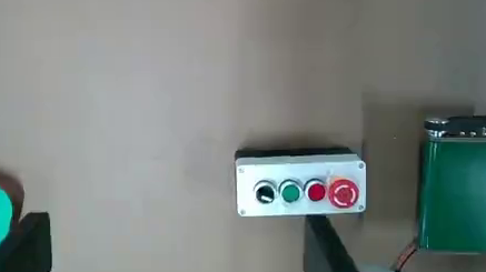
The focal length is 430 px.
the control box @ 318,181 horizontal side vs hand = Right
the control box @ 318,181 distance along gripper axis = 0.392 m
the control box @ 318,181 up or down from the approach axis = Down
